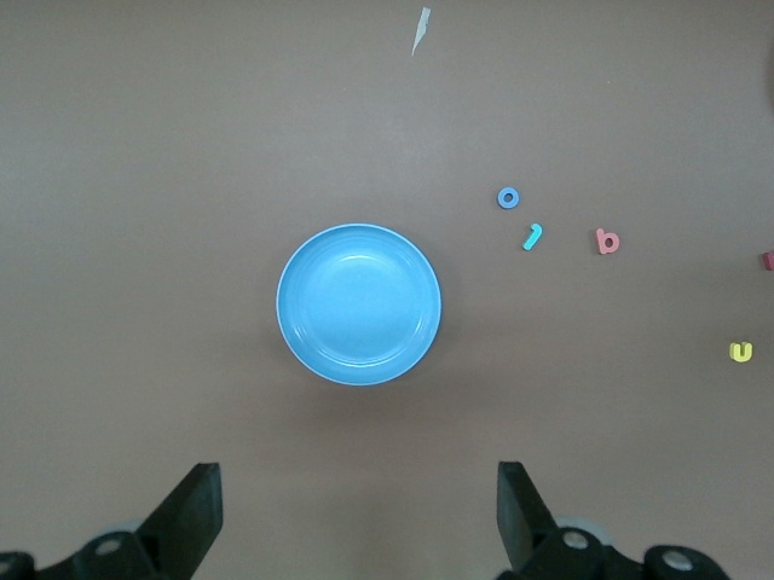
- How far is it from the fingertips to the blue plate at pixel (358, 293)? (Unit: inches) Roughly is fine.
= 17
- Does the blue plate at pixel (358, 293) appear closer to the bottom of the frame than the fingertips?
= no
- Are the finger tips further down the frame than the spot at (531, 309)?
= yes
